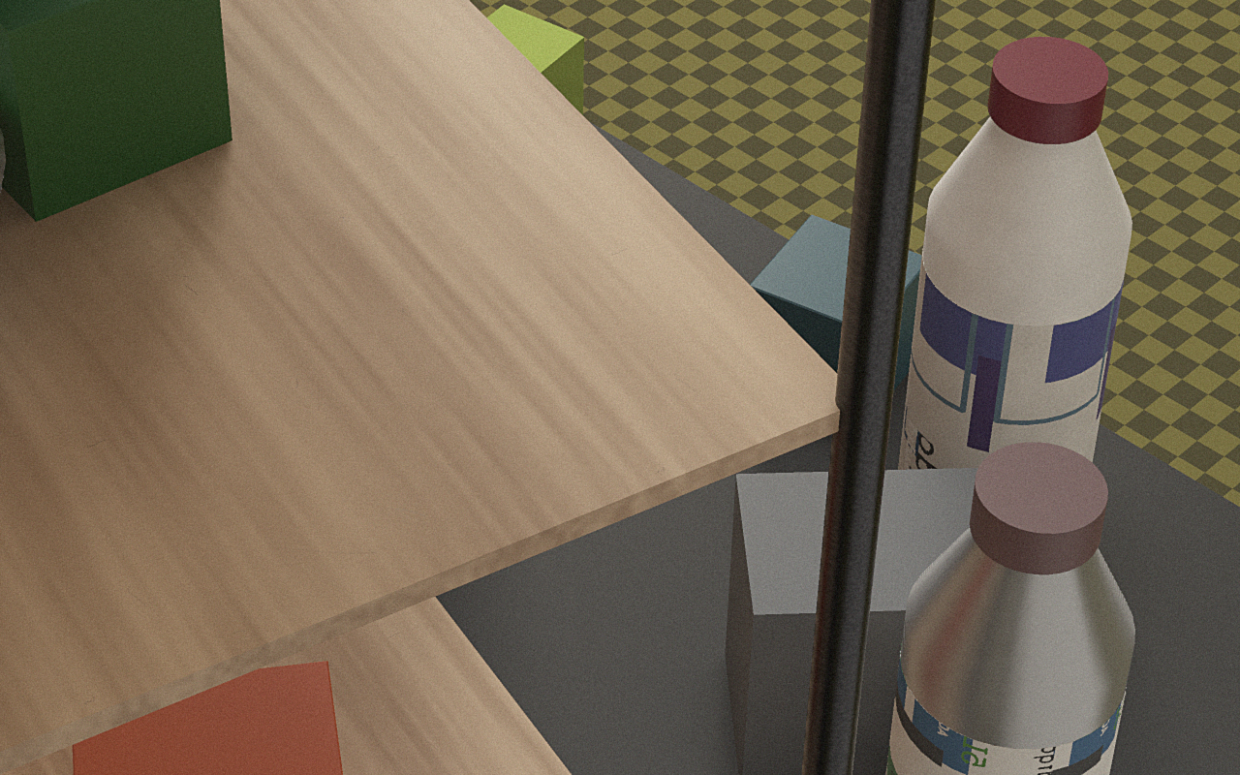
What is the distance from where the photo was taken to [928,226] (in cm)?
78.1

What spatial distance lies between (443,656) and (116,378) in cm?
25.9

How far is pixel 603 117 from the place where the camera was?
7.223 ft

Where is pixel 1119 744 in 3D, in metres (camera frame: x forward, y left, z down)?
(0.787, -0.136, 0.097)

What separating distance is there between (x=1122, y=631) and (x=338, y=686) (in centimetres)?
22.9

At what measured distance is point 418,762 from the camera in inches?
30.33

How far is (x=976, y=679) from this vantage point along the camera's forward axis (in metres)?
0.663

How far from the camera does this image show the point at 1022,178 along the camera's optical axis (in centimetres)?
75.5

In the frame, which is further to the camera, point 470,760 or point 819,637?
point 470,760

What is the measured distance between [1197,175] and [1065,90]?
1.454 m

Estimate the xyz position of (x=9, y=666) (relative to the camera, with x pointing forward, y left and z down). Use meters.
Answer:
(0.500, 0.106, 0.048)

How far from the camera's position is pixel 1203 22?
7.582 ft

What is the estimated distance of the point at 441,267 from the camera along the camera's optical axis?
22.95 inches

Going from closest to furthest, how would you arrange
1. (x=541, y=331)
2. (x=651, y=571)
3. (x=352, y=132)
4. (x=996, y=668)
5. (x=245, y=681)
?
1. (x=541, y=331)
2. (x=352, y=132)
3. (x=996, y=668)
4. (x=245, y=681)
5. (x=651, y=571)

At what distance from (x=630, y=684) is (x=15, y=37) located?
30.6 centimetres

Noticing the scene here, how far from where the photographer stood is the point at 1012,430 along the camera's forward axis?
2.615ft

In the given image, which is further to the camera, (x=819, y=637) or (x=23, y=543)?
(x=819, y=637)
